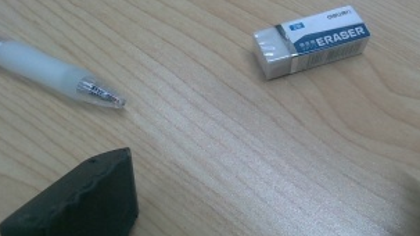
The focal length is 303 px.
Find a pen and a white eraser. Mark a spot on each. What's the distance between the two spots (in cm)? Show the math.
Pen: pixel (39, 64), depth ~ 11.2 cm
White eraser: pixel (312, 42), depth ~ 11.4 cm
Gap in the image plane ~ 10.3 cm
Depth gap = 11.4 - 11.2 = 0.2 cm
Straight-line distance = sqrt(gap in the image plane**2 + depth gap**2) = sqrt(10.3**2 + 0.2**2) = 10.3 cm
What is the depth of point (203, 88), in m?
0.12
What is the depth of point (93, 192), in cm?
6.4
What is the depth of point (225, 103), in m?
0.12
